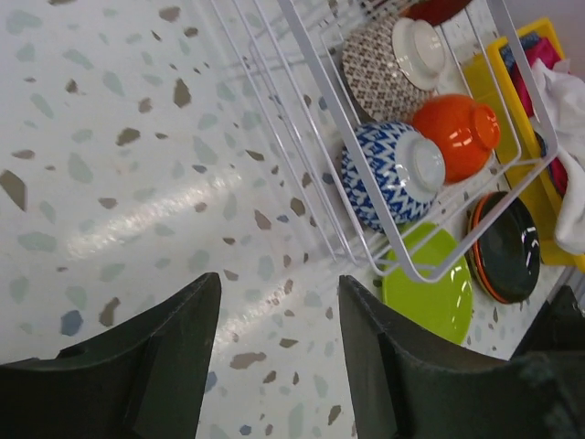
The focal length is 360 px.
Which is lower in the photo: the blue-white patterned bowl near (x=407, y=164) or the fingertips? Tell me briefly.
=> The fingertips are lower in the photo.
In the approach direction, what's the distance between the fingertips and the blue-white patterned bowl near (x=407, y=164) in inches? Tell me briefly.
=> Around 6.7 inches forward.
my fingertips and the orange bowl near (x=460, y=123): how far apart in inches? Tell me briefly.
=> 12.8 inches in a straight line.
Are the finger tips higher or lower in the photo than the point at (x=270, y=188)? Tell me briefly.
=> The finger tips are lower in the photo.
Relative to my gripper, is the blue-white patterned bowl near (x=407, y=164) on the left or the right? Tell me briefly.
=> Right, as far as I can tell.
